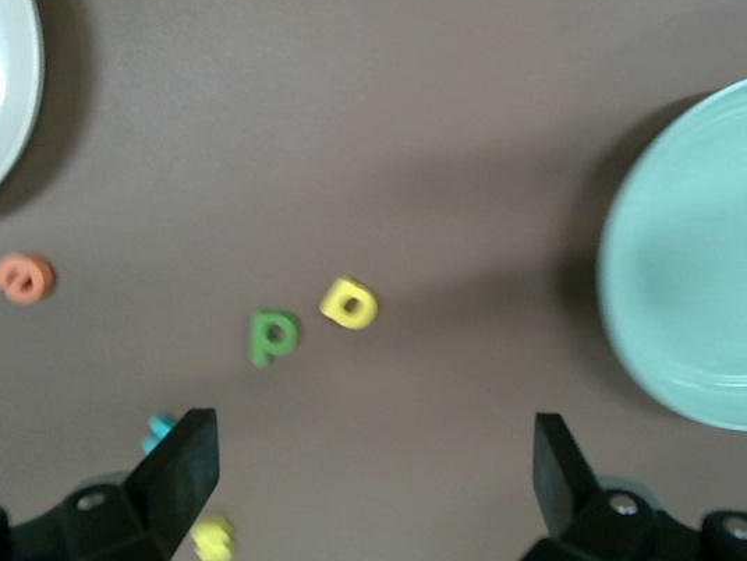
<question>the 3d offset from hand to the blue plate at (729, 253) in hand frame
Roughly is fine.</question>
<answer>Right: 188mm, up: 30mm and forward: 140mm</answer>
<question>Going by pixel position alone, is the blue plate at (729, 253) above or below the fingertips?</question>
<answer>Above</answer>
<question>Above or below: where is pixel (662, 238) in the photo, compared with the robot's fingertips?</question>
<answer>Above</answer>
